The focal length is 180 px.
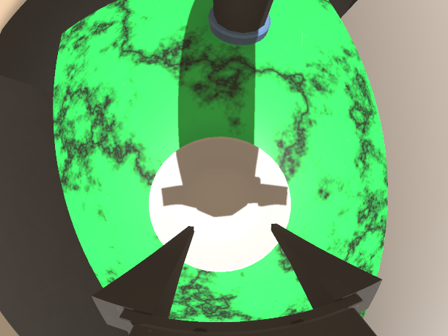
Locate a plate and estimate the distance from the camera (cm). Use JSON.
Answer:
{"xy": [220, 202], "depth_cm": 21.8}

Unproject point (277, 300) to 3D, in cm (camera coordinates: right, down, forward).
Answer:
(9.3, 23.1, 23.9)

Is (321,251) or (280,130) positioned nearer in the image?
(321,251)

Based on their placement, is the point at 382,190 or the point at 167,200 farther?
the point at 382,190

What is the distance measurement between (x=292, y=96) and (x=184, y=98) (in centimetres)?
14.2

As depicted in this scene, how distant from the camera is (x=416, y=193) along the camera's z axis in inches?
10.79

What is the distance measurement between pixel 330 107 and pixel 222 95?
0.16 metres

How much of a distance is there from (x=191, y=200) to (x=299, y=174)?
14.4cm

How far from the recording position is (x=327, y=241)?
0.23 metres

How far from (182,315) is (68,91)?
0.44 m

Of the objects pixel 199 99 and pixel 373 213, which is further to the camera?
pixel 373 213

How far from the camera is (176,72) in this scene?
0.21 m

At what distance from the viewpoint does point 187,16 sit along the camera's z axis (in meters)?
0.20

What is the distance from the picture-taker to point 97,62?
0.20 metres

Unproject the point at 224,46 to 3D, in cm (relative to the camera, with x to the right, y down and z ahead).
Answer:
(0.1, -16.8, 20.6)

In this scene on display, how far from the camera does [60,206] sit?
0.38 metres

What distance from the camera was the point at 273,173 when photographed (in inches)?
7.87

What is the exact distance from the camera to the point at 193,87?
21.0 centimetres
